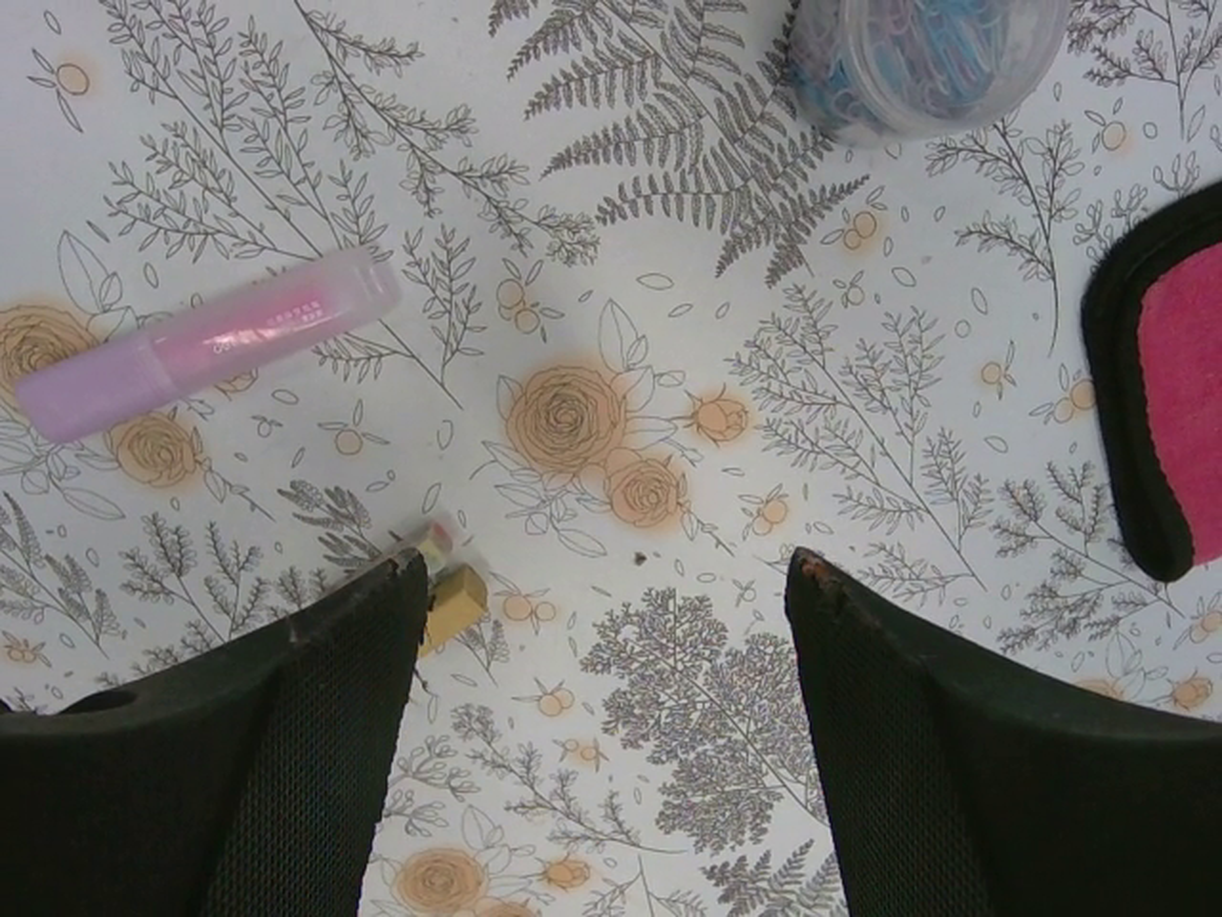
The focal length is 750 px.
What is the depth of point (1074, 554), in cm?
31.7
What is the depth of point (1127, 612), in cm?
33.0
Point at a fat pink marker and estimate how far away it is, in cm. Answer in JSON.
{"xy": [121, 381], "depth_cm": 23.1}
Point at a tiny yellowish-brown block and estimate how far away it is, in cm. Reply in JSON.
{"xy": [461, 606], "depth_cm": 26.6}
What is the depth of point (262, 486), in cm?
26.5
